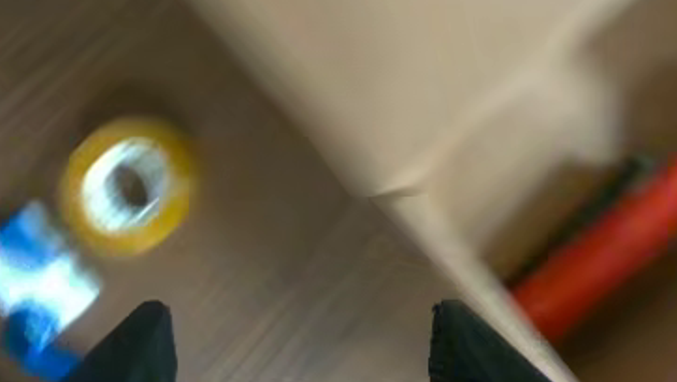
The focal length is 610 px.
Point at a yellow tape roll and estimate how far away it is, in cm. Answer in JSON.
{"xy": [128, 186], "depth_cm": 27.1}
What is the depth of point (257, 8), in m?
0.184
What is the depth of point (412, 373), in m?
0.294
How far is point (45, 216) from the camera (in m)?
0.283
